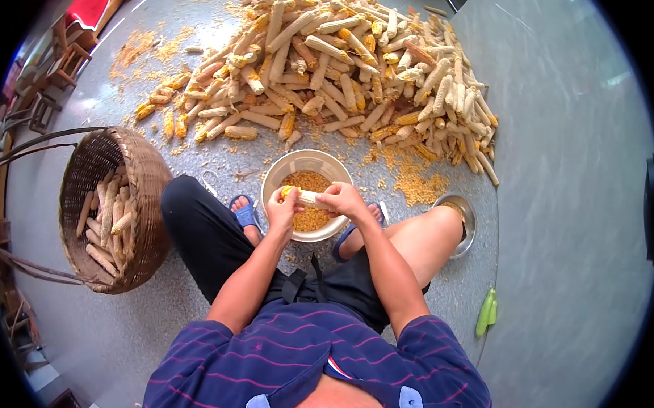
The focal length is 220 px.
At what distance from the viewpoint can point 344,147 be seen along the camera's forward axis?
2.850 feet

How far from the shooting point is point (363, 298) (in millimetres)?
472

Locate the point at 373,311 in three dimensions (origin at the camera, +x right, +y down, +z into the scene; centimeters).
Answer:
(10.7, 24.1, 45.4)

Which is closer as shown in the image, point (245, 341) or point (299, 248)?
point (245, 341)

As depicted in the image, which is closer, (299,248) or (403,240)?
(403,240)

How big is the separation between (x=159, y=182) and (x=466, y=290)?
1.364 m

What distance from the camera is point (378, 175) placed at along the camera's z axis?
0.887 m

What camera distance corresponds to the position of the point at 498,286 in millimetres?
946

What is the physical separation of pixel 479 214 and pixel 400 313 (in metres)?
0.908

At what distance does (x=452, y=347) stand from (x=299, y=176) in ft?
2.284

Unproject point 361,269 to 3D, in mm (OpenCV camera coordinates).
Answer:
(82, 156, 511)

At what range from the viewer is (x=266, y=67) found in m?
0.654

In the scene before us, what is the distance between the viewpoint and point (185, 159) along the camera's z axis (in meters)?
0.775

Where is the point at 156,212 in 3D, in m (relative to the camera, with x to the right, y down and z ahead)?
(-0.440, 0.020, 0.454)

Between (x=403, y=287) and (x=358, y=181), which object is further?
(x=358, y=181)

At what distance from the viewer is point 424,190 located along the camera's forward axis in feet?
2.977

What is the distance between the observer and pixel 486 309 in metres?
0.914

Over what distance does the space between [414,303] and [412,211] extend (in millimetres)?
594

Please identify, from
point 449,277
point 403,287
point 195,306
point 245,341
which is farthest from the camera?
point 449,277

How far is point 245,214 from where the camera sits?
0.731 m

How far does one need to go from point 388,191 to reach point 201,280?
0.739 meters

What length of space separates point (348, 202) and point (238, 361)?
0.381m

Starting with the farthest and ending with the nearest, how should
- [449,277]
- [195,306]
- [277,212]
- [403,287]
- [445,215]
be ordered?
[449,277] > [195,306] > [277,212] > [445,215] > [403,287]
